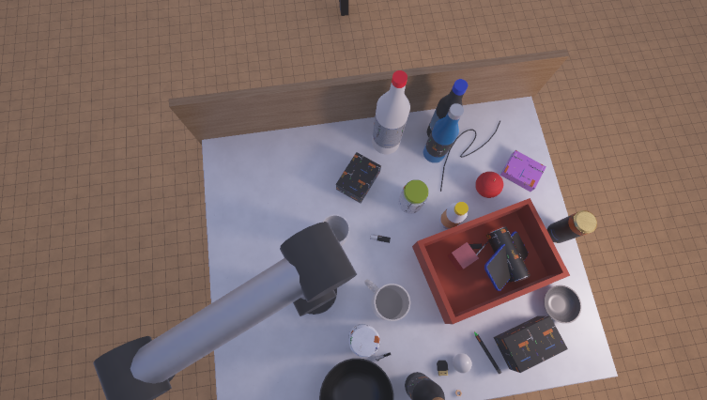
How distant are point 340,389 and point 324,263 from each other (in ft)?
1.630

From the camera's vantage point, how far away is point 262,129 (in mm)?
1064

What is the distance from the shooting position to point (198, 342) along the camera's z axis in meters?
0.565

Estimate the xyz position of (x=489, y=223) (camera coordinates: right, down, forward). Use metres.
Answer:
(0.350, 0.061, 1.013)

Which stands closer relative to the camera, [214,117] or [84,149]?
[214,117]

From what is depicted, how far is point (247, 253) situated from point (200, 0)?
5.661 feet

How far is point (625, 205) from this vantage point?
1827 millimetres

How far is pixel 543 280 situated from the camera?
92.1cm

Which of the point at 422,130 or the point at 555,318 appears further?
the point at 422,130

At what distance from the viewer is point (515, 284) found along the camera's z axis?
0.971 m

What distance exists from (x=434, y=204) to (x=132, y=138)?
1547 millimetres

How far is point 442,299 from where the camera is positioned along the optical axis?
0.888 meters

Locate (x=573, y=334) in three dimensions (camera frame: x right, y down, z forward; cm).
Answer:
(52.7, 32.3, 94.2)

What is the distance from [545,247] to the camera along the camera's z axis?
945 millimetres

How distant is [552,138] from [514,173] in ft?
3.505

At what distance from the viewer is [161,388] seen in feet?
1.931

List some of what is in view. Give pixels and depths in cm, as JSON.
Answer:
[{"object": "bowl", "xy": [356, 396], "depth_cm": 89.3}, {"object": "bottle", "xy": [391, 115], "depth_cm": 87.7}, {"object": "jar", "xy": [413, 196], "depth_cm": 92.9}]

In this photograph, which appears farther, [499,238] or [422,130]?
[422,130]
